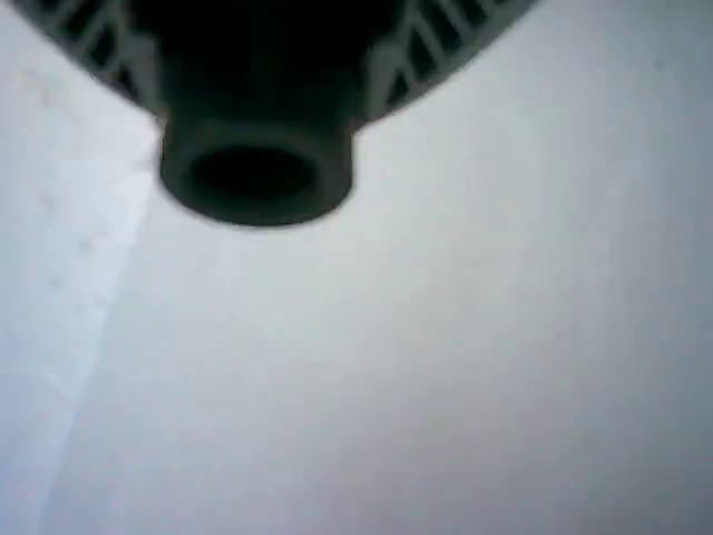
**Question:** How far is pixel (90, 387) from me, looking through this camera?
**Answer:** 234 millimetres.

**Question:** How far is pixel (59, 271) from me, looking through this camera?
**Answer:** 229 millimetres.

**Question:** How far is pixel (206, 260) from me, looking through this camera?
**Answer:** 230 millimetres.

**Question:** How far is pixel (39, 240) from me, looking through this camera?
**Answer:** 227 millimetres.

**Question:** How far is pixel (604, 326) from me, looking through this camera?
**Answer:** 239 millimetres.

**Question:** How far is pixel (358, 297) from me, looking through this camera?
**Answer:** 234 millimetres.

**Question:** Range to pixel (172, 408)?
**Answer:** 236 millimetres.

**Question:** How long would a straight line from pixel (172, 408) to pixel (39, 240) be?
**Answer:** 96 millimetres.

